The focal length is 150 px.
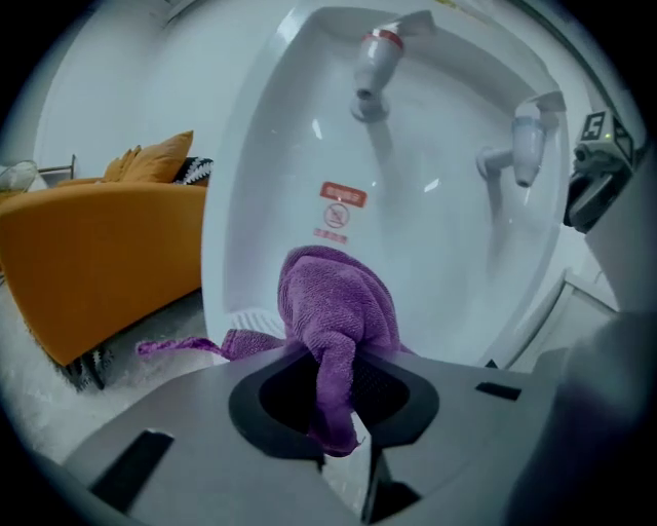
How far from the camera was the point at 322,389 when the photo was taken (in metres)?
0.075

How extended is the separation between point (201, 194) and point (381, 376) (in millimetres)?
646

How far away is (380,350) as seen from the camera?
0.282ft

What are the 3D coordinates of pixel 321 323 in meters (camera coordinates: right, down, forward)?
(-0.004, 0.035, 0.089)

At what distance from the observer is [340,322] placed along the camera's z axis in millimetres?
90

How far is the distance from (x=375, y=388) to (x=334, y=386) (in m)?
0.023

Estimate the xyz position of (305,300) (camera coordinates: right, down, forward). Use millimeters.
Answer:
(-16, 24, 100)

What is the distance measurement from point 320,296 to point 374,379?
0.058 m

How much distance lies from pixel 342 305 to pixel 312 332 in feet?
0.082

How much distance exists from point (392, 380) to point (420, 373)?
0.013m

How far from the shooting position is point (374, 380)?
2.71 inches

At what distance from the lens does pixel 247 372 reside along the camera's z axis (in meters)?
0.060

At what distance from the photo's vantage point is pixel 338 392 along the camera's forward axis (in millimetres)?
73

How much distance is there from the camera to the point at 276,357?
7.8 centimetres

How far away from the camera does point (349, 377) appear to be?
0.253ft

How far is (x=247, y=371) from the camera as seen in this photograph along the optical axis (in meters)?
0.061

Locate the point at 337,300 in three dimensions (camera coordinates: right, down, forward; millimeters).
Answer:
(5, 23, 98)
